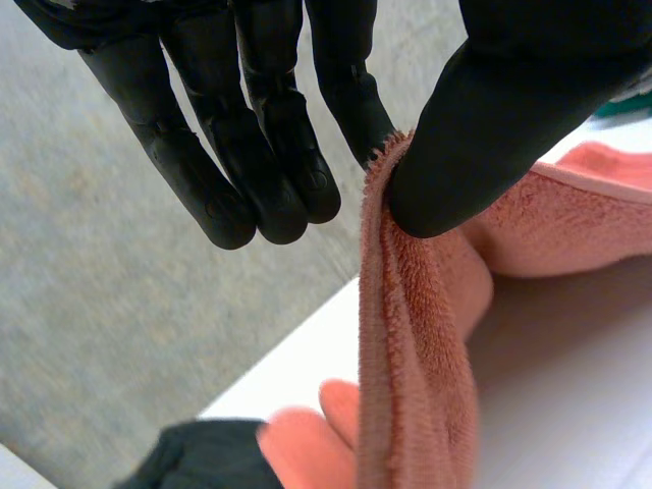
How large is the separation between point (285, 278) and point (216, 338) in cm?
16.0

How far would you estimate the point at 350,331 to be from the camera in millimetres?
646

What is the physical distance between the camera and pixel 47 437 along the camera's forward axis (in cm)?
62.2

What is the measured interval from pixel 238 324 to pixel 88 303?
23.9 cm

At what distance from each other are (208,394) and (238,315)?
0.506ft

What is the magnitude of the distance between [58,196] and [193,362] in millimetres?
336

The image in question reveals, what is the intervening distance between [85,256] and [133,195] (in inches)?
4.61

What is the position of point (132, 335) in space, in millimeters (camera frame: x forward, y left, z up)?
(645, 314, -142)

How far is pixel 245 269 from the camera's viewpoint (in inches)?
27.53

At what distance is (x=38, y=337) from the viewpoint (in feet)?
1.95

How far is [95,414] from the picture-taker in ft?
2.11

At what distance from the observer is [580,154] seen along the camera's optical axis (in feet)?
1.73

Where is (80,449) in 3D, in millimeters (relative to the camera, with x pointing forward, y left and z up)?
(643, 399, -328)

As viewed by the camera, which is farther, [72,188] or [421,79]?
[421,79]

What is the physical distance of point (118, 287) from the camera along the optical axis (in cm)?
62.6

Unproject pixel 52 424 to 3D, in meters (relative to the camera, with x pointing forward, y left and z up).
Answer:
(0.621, 0.430, -0.277)

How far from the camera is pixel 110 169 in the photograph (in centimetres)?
59.4

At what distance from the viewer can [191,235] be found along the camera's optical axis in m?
0.65

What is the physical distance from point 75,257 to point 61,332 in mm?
119

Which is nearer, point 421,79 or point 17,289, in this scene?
point 17,289
